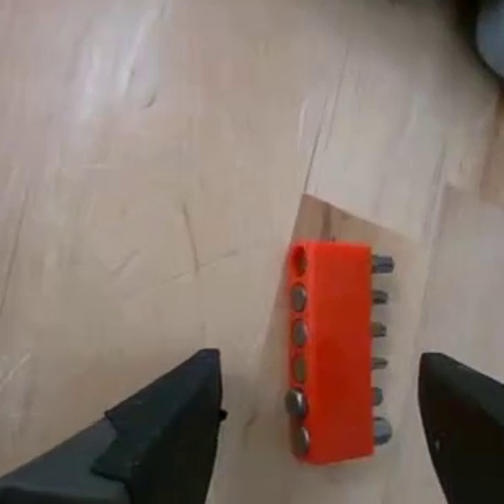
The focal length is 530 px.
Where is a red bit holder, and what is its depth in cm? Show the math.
Location: (334, 350)
Edges: (340, 241), (340, 460)
Size in pixels = 460 − 241 = 219 px
True size ≈ 4.7 cm
Distance = focal length × true size ÷ size in pixels = 530 × 4.7 ÷ 219 = 11.4 cm
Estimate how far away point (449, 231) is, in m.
0.14
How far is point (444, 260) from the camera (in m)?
0.14
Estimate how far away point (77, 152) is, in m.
0.10
